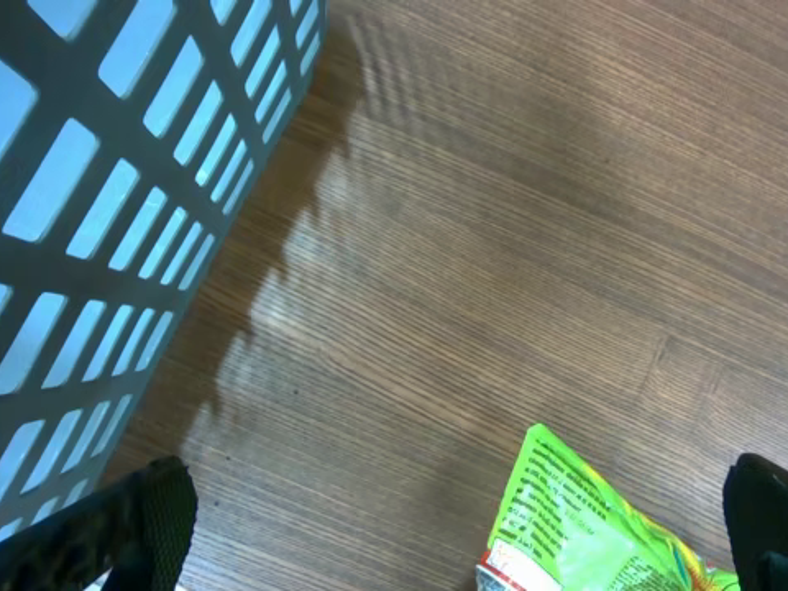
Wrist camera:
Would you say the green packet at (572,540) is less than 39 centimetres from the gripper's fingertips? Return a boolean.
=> True
